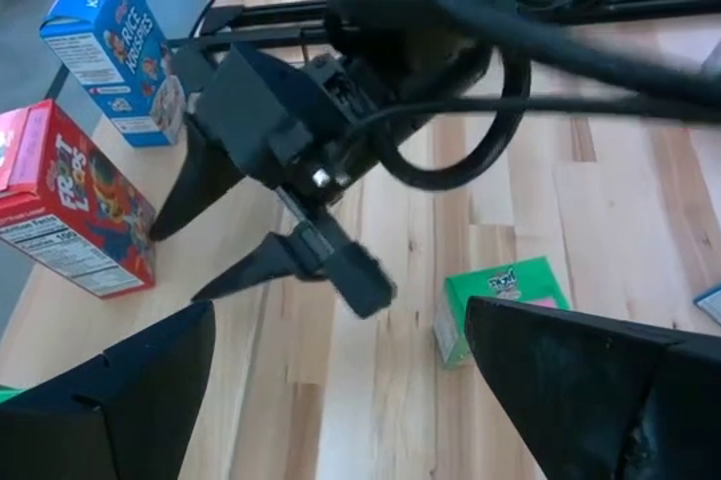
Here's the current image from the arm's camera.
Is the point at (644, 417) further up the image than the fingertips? No.
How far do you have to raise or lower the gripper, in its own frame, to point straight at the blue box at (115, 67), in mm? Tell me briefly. Around 69 millimeters up, I think.
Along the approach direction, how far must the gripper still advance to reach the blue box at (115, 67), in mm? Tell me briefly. 230 millimeters forward.
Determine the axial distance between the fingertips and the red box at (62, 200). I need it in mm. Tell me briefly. Estimated 135 millimeters.
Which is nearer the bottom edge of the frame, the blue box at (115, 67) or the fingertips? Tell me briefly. The fingertips are nearer the bottom of the frame than the blue box at (115, 67).
